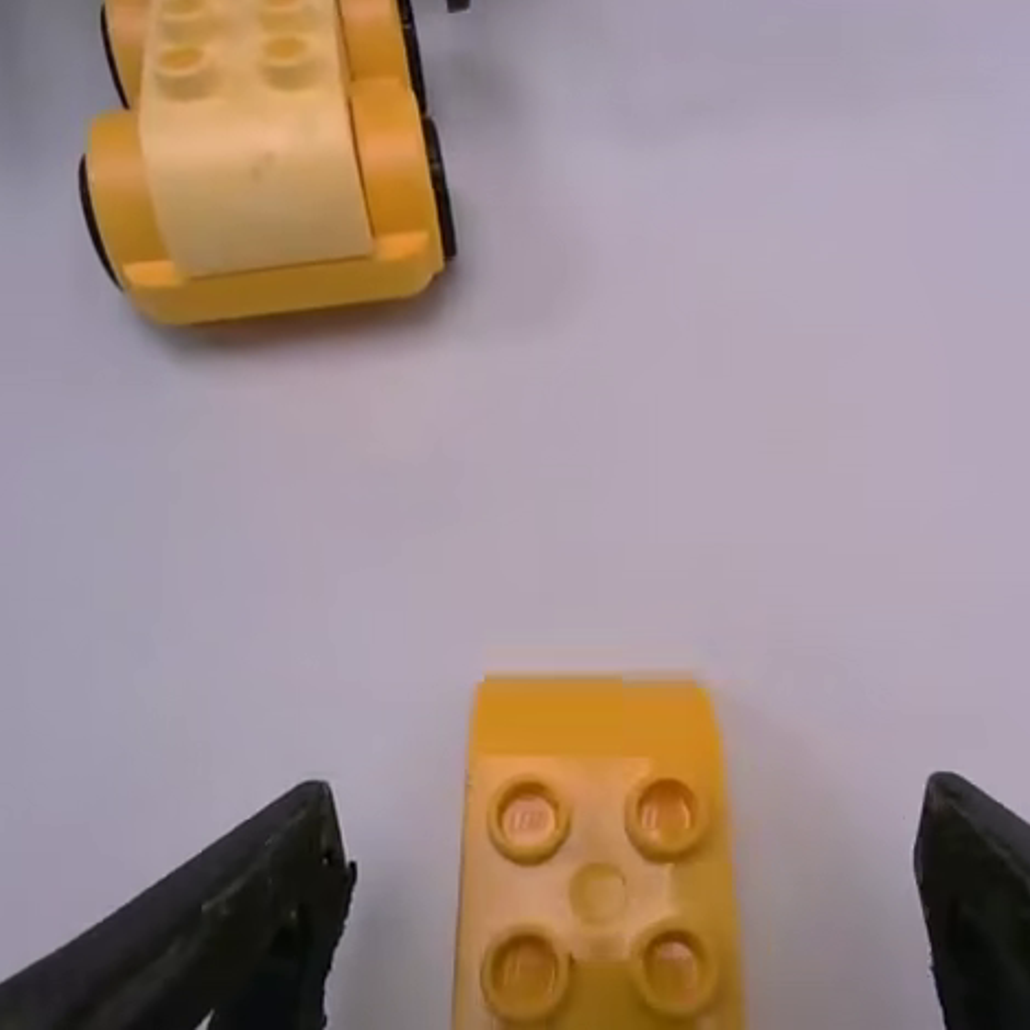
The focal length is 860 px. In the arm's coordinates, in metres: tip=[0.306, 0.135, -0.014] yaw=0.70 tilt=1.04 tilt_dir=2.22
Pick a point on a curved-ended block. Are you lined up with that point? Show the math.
Curved-ended block: pixel (597, 857)
Spot straight below the gripper: (629, 834)
Error right in the picture ≈ -0.003 m
Error up in the picture ≈ -0.002 m
Picture right, in the arm's axes = (cos(yaw), sin(yaw)) = (cos(0.70), sin(0.70)) = (0.765, 0.644)
Picture up, in the arm's axes = (-sin(yaw), cos(yaw)) = (-0.644, 0.765)
Move = error right * picture right + error up * picture up = -0.003 * (0.765, 0.644) + (-0.002) * (-0.644, 0.765) = (-0.001, -0.003) m
Goal = tip + move = (0.306, 0.135) + (-0.001, -0.003) = (0.305, 0.132) m
Length of the move = sqrt((-0.001)^2 + (-0.003)^2) = 0.003 m
Lined up (within 0.02 m)? 0.003 < 0.02, so yes
